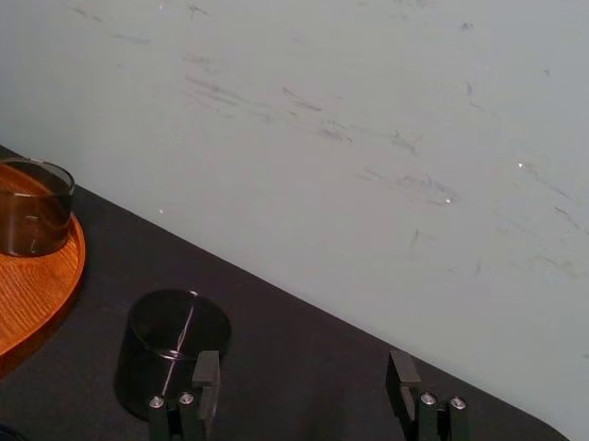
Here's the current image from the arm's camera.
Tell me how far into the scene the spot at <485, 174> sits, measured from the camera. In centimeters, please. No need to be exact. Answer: 36 cm
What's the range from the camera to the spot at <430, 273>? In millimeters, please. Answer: 402 mm
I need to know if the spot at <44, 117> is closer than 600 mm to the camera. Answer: Yes
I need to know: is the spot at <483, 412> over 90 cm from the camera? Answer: No
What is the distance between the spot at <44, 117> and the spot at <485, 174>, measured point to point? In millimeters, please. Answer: 473 mm
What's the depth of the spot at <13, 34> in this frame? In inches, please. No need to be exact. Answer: 18 in
